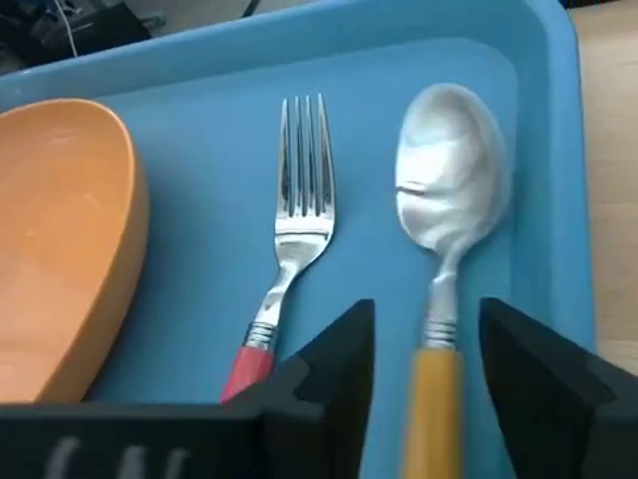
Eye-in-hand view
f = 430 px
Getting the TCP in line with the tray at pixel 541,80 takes 1.9 inches to the right and 2.2 inches up.
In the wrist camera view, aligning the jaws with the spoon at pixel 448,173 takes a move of 0.5 inches to the right and 1.0 inches up.
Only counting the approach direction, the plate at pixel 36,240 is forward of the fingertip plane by 4.5 inches.
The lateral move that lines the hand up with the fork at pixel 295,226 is 1.8 inches to the left.
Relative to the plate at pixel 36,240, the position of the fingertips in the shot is lower.
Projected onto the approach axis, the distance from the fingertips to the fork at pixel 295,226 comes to 2.8 inches.
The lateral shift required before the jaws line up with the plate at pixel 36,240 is 7.6 inches to the left.
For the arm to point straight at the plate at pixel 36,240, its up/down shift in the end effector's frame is 0.9 inches down.
